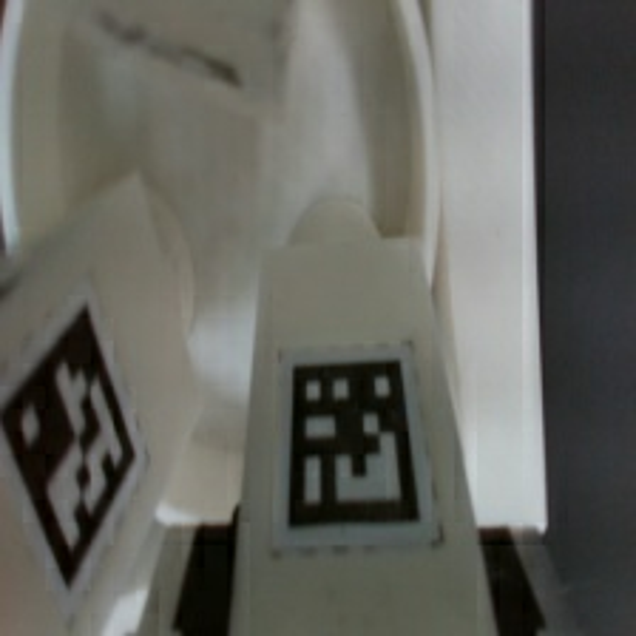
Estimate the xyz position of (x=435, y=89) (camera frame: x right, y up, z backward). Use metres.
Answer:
(0.025, 0.028, -0.099)

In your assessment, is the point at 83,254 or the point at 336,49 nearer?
the point at 83,254

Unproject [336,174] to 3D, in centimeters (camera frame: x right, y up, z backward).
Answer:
(0.4, 2.2, -12.5)

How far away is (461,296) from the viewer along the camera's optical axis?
110mm

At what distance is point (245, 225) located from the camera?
0.13 m

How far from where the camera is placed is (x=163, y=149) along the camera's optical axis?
0.12 meters

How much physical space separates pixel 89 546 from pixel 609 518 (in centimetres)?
16.5

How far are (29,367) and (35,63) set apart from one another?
0.169 ft

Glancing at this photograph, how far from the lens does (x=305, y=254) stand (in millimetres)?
94

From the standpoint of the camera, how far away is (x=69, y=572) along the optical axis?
80mm

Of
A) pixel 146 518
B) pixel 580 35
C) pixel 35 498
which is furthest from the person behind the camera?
pixel 580 35

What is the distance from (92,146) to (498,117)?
4.13 inches

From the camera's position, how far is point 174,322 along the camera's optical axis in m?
0.12

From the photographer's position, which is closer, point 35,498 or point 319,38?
point 35,498

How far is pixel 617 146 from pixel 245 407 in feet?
0.39

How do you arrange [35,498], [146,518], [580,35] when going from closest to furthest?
[35,498], [146,518], [580,35]

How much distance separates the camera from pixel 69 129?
118 mm

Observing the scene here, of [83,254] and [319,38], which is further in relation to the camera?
[319,38]

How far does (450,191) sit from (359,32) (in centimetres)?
3.3

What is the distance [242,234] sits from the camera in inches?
5.10

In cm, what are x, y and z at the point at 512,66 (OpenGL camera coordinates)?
(4.1, 3.0, -9.7)

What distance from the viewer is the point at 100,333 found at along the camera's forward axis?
0.304ft
